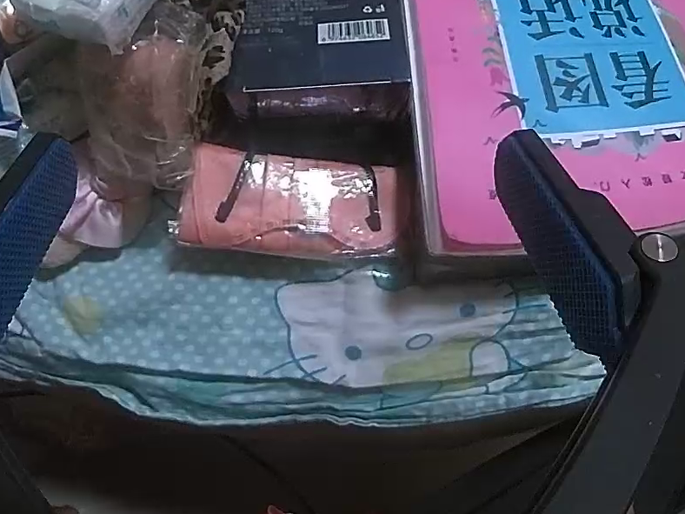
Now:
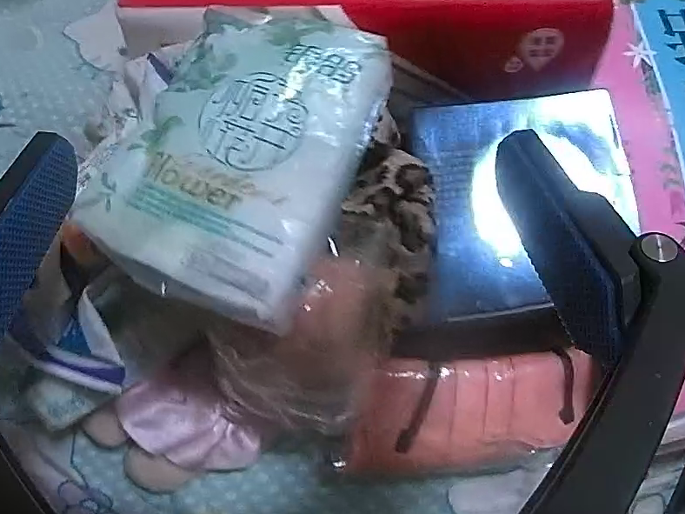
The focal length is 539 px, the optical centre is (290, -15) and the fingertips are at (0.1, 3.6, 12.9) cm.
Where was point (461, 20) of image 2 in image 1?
out of view
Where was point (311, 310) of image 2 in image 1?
[138, 51]
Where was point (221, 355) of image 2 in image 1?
[87, 107]
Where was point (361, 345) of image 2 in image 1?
[178, 94]
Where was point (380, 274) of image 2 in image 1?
[192, 47]
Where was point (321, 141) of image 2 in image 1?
out of view
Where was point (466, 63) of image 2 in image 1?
out of view
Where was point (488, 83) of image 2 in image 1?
out of view
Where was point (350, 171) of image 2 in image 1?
out of view
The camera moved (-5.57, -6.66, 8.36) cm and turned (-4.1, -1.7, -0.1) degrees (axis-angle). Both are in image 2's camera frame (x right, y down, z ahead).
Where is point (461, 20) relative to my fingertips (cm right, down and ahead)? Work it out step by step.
In image 1: out of view, so can't triangulate
Depth ≈ 16.8 cm
Right of the camera ≈ 5.5 cm
Down from the camera ≈ 1.1 cm
From the fingertips = (right, down, depth) − fingertips = (5.5, 1.1, 16.8) − (0.1, 3.6, 12.9) = (5.4, -2.5, 3.9) cm
Would the fingertips close on that exact spot? no
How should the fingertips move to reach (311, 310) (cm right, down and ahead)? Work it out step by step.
In image 1: (138, 51)
Lens distortion: too large to triangulate
Depth ≈ 11.4 cm
Right of the camera ≈ 0.5 cm
Down from the camera ≈ 7.9 cm
From the fingertips = (right, down, depth) − fingertips = (0.5, 7.9, 11.4) − (0.1, 3.6, 12.9) = (0.4, 4.3, -1.5) cm
Would the fingertips close on that exact spot? no
